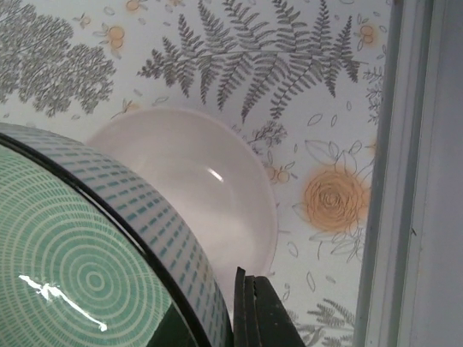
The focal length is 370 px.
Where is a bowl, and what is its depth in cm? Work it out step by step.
Location: (182, 151)
Opposite edges: (139, 110), (270, 266)
Size in the image = sqrt((270 - 139)**2 + (266 - 110)**2) = 204 px
True size ~ 14.0 cm
Depth = focal length * true size / size in the image = 370 * 14.0 / 204 = 25.4 cm
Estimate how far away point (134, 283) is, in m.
0.120
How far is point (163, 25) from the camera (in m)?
0.266
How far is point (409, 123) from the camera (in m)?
0.268
